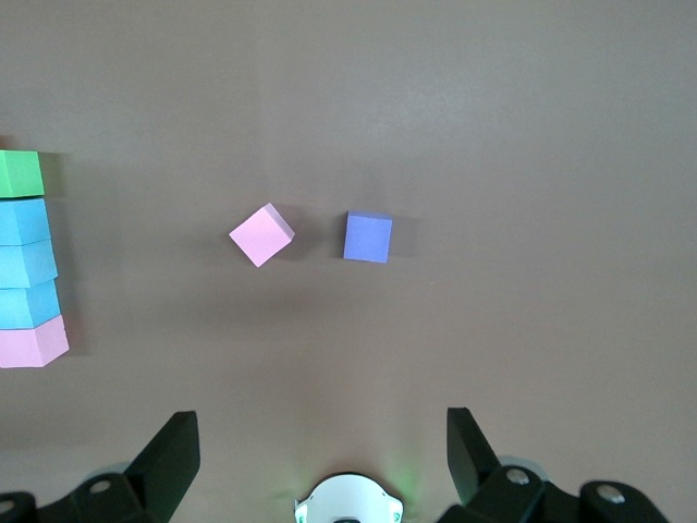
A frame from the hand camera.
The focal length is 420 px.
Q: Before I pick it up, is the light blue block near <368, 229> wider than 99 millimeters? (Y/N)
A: N
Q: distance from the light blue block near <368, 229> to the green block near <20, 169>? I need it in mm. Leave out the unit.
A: 479
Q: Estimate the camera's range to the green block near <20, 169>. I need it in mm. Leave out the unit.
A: 565
